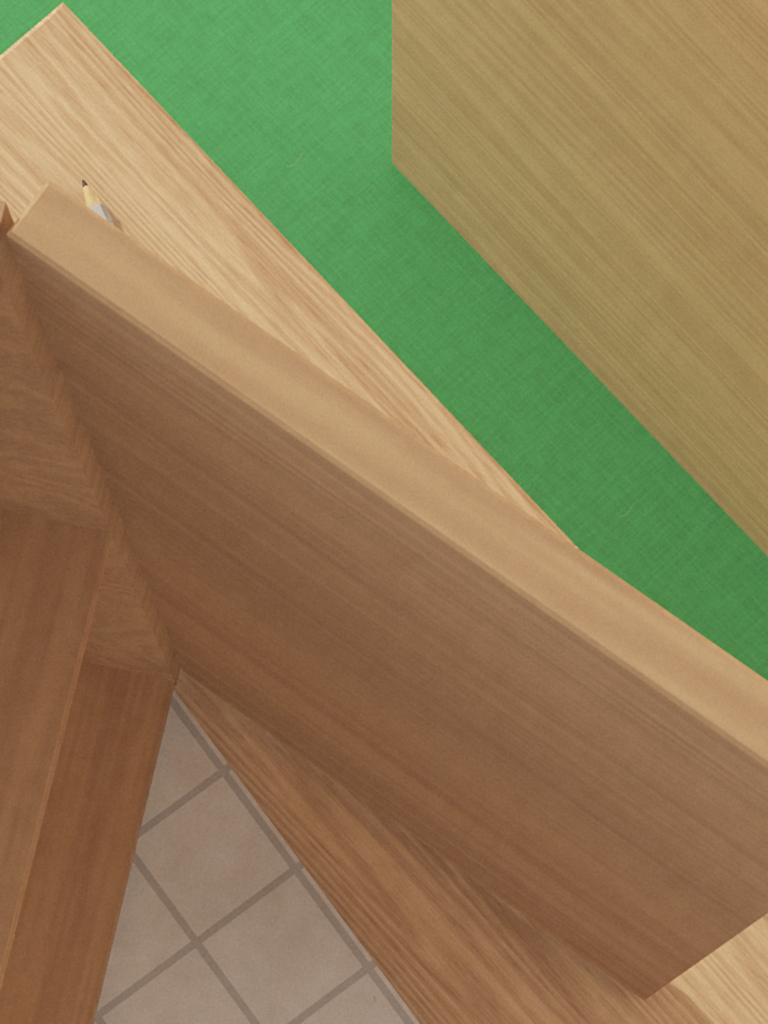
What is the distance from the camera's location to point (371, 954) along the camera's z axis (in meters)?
1.198

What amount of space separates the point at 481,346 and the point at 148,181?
0.642 metres

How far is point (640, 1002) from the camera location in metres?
1.194

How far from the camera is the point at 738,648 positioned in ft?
6.056

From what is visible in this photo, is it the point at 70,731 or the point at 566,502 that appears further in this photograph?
the point at 566,502

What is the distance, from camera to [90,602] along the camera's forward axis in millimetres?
923

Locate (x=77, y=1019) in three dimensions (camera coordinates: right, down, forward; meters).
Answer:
(-0.110, 0.182, 1.179)

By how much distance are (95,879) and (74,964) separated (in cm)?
3.1

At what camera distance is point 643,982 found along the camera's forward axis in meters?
1.133

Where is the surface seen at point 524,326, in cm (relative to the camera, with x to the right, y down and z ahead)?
(8.0, -10.6, 188.3)

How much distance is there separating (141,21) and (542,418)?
0.332 metres

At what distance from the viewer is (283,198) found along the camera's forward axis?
6.230 ft

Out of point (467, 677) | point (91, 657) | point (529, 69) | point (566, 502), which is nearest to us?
point (467, 677)

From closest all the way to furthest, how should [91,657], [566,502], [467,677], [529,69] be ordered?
[467,677]
[91,657]
[529,69]
[566,502]

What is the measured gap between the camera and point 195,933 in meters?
1.196

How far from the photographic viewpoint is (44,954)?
1.184m

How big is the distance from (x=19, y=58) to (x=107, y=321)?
0.621m

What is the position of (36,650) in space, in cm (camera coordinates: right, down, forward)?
(-9.7, 3.9, 92.0)

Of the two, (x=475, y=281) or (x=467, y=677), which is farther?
(x=475, y=281)

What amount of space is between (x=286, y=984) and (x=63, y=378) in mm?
463

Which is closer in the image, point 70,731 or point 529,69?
point 70,731

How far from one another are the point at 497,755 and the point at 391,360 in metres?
0.399

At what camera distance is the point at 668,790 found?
732 mm
